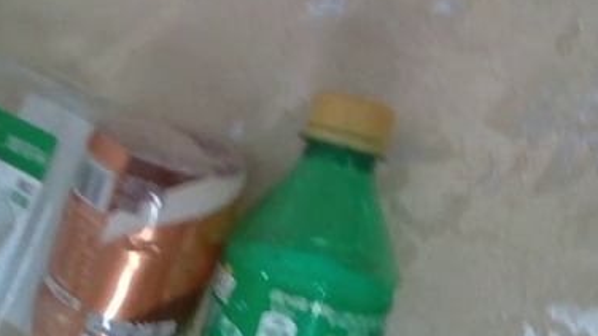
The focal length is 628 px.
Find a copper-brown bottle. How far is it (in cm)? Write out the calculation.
Pixel: (115, 285)
Opposite edges: (38, 283), (187, 329)
Apparent size = √((187 − 38)² + (329 − 283)²) = 156 px
Physical size ≈ 5.4 cm
Depth = focal length × physical size ÷ apparent size = 628 × 5.4 ÷ 156 = 21.7 cm
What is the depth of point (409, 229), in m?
0.244
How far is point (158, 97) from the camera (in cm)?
26.8
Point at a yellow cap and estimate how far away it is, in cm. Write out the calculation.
Pixel: (350, 123)
Opposite edges: (311, 110), (391, 131)
Apparent size = √((391 − 311)² + (131 − 110)²) = 83 px
Physical size ≈ 2.8 cm
Depth = focal length × physical size ÷ apparent size = 628 × 2.8 ÷ 83 = 21.2 cm
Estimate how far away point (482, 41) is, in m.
0.247
